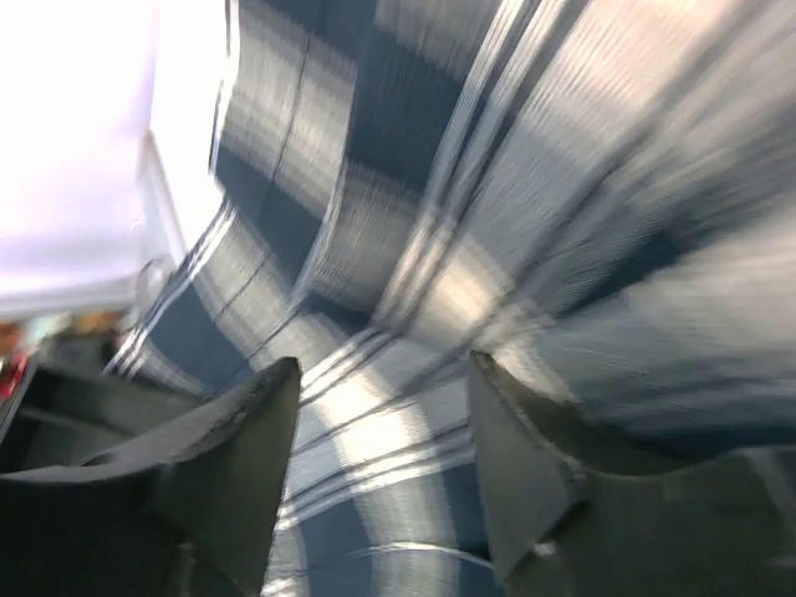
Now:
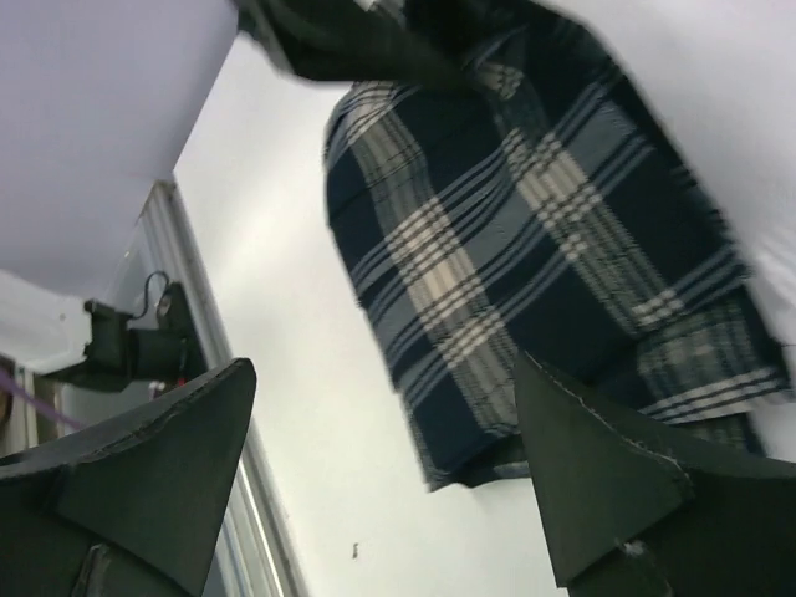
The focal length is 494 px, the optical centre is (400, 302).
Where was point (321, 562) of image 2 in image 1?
out of view
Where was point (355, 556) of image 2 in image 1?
out of view
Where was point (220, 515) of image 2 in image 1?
on the gripper
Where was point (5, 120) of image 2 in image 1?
out of view
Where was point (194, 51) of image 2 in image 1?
out of view
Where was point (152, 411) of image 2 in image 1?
on the gripper
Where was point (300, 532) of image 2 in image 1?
out of view
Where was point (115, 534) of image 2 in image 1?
on the gripper
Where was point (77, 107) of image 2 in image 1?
out of view
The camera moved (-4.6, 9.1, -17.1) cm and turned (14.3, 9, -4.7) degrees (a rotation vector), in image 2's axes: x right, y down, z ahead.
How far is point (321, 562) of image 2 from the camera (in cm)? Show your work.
Same point in image 1: out of view, so can't triangulate
Estimated depth ~ 39.9 cm
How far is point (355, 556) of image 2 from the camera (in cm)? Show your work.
Same point in image 1: out of view, so can't triangulate
Estimated depth ~ 37.4 cm
